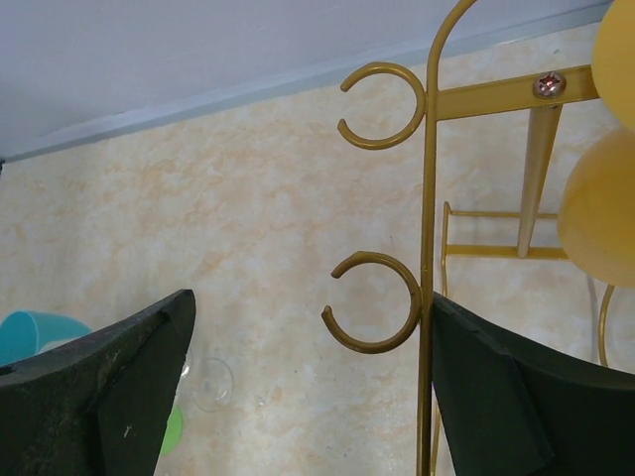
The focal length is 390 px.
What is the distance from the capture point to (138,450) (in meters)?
0.10

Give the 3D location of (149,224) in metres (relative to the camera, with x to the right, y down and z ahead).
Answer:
(-0.273, -0.027, 0.629)

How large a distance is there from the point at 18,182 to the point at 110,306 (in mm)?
400

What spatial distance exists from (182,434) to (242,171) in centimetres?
38.0

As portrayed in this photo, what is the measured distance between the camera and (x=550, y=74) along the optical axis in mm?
125

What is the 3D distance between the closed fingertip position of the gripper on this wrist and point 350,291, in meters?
0.34

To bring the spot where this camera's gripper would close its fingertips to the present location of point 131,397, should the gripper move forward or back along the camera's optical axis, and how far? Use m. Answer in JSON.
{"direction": "back", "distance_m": 0.054}

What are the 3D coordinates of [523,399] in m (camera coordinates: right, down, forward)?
(0.041, 0.031, 0.076)

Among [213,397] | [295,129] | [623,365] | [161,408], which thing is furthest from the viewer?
[295,129]

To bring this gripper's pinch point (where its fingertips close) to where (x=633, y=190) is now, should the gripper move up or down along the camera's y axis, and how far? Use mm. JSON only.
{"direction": "up", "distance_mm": 43}

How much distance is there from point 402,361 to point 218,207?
13.36 inches

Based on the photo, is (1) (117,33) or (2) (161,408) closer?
(2) (161,408)

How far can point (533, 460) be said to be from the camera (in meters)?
0.07

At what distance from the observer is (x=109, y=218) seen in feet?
2.19

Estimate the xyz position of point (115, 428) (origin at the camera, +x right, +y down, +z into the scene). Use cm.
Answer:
(-4.6, 4.3, 8.7)

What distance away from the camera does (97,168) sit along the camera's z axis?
70.8cm

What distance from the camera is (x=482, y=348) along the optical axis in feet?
0.30

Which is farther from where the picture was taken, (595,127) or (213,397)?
(213,397)

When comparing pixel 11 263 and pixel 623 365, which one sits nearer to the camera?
pixel 623 365

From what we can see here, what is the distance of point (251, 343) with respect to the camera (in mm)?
514

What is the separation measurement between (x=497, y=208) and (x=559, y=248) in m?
0.07

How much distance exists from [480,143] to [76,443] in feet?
1.58

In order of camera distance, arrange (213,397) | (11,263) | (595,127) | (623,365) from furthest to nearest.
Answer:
1. (11,263)
2. (213,397)
3. (595,127)
4. (623,365)

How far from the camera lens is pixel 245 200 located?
56.9 cm

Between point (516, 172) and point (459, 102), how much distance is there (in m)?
0.35

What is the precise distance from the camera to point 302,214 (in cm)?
52.9

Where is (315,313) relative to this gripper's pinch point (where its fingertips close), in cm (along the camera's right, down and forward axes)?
(0.1, 7.1, 34.2)
